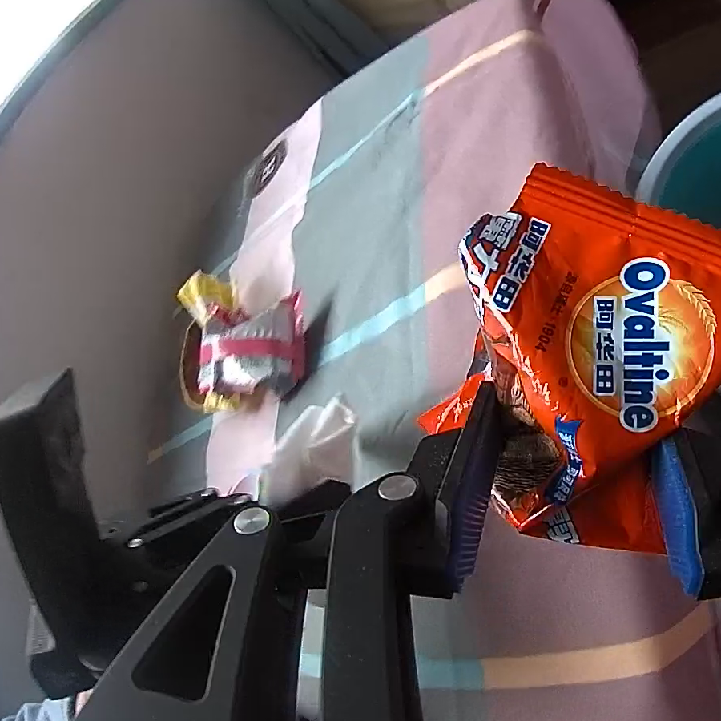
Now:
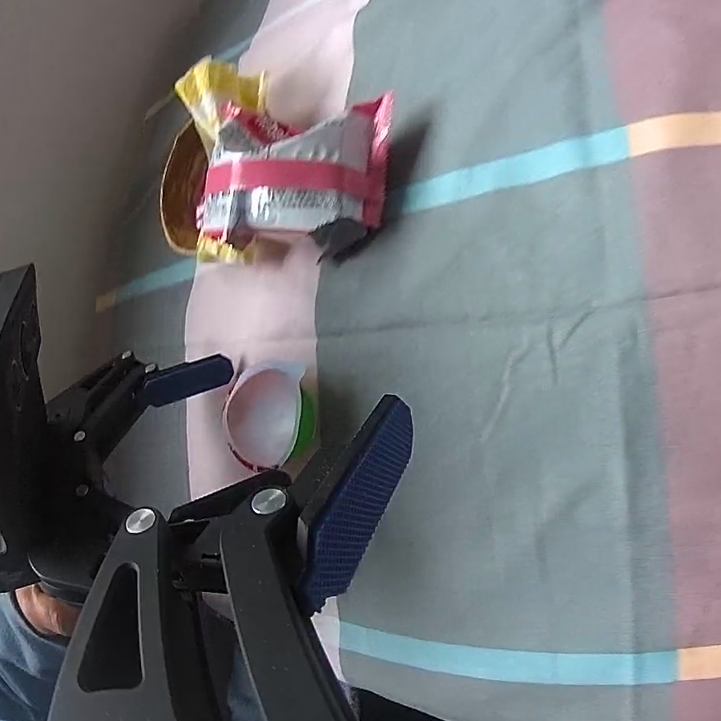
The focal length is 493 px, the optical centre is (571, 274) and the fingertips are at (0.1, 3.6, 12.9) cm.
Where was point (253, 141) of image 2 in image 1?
[226, 327]
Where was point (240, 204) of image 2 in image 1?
[218, 369]
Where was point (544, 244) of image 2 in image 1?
[384, 373]
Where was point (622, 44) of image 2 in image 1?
[429, 221]
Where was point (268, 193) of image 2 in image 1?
[233, 360]
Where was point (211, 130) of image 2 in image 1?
[203, 322]
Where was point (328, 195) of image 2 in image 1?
[266, 359]
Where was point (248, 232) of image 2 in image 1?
[227, 387]
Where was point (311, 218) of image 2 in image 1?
[257, 374]
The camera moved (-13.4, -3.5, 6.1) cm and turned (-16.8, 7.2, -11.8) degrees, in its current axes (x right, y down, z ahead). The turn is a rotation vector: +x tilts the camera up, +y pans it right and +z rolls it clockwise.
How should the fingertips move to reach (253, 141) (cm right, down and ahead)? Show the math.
Match in image 1: (226, 327)
Lens distortion: too large to triangulate
Depth by eye: about 19.9 cm
Right of the camera: about -15.6 cm
Down from the camera: about -6.5 cm
From the fingertips = (right, down, depth) - fingertips = (-15.6, -6.5, 19.9) - (0.1, 3.6, 12.9) = (-15.7, -10.1, 7.0) cm
Would closing now pinch that exact spot? no
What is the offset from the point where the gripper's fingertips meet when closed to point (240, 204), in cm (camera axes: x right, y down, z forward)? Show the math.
Match in image 1: (218, 369)
Lens distortion: too large to triangulate
Depth by eye: about 18.3 cm
Right of the camera: about -14.8 cm
Down from the camera: about -3.1 cm
From the fingertips = (right, down, depth) - fingertips = (-14.8, -3.1, 18.3) - (0.1, 3.6, 12.9) = (-14.9, -6.7, 5.4) cm
Would closing now pinch that exact spot? no
